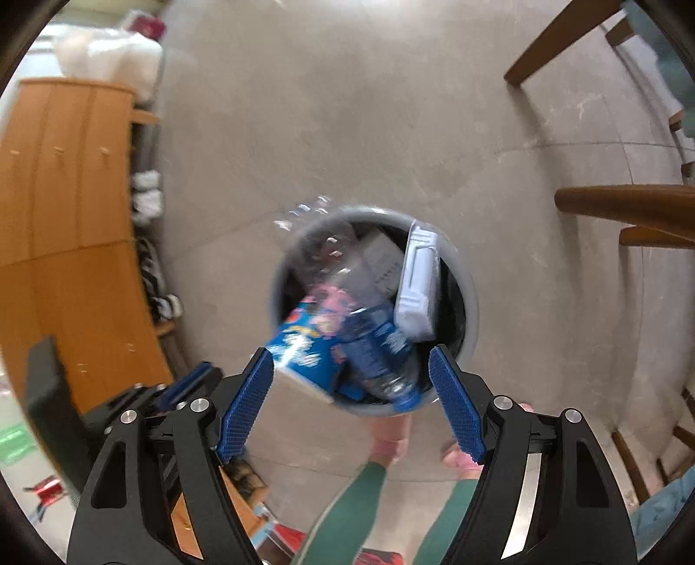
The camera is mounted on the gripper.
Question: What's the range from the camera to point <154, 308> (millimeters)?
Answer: Approximately 656 mm.

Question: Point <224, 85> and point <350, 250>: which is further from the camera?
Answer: Point <224, 85>.

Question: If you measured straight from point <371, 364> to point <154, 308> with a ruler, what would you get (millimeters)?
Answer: Approximately 744 mm.

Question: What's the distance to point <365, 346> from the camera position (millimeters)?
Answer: Approximately 258 mm.

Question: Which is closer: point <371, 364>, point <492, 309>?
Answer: Point <371, 364>.

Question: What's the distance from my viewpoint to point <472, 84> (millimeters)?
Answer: Approximately 348 mm.

